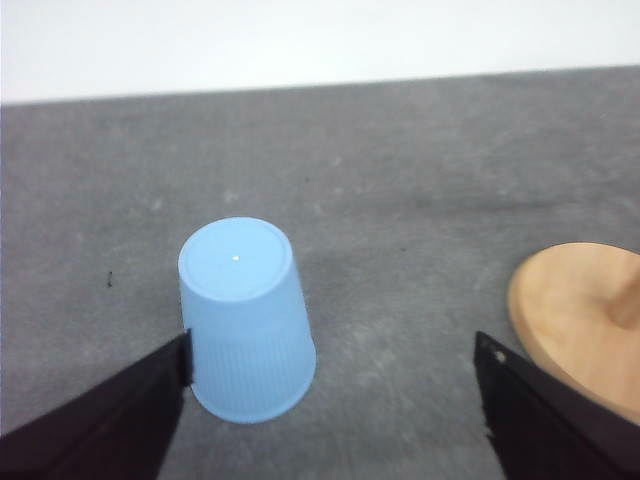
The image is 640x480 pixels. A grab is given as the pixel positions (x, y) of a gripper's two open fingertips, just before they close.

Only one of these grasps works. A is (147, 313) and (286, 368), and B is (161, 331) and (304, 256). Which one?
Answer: B

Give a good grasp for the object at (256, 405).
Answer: [[166, 320], [317, 288]]

